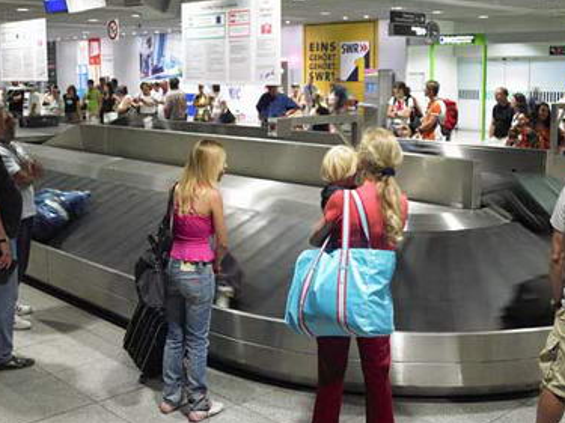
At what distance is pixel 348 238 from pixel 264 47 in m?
7.34

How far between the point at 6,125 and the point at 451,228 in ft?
10.6

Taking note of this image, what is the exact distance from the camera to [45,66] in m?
15.0

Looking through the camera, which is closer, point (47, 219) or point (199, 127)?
point (47, 219)

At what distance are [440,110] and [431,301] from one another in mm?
7519

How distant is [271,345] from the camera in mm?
4875

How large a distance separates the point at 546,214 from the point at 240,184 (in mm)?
2673

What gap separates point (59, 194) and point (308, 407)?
13.6 feet

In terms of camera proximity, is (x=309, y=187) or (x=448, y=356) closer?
(x=448, y=356)

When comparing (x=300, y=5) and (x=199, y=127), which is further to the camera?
(x=300, y=5)

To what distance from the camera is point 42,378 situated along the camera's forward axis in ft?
16.9

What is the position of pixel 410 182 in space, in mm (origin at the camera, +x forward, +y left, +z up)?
(5921, -968, 216)

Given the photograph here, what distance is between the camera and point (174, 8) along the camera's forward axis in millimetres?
12048

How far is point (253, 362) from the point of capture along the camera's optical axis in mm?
4982

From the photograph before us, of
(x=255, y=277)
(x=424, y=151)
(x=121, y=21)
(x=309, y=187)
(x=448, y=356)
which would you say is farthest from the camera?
(x=121, y=21)

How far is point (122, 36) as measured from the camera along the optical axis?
36246 mm

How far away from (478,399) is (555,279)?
4.78ft

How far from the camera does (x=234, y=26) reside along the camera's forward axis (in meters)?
10.8

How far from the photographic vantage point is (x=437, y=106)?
38.0 feet

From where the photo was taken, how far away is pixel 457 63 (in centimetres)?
2766

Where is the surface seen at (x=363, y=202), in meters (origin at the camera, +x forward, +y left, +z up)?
(3.55, -0.37, 0.04)

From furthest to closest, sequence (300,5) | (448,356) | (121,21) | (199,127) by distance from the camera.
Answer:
(121,21) → (300,5) → (199,127) → (448,356)

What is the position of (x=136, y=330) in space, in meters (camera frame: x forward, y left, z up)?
(5.01, 0.92, -0.75)
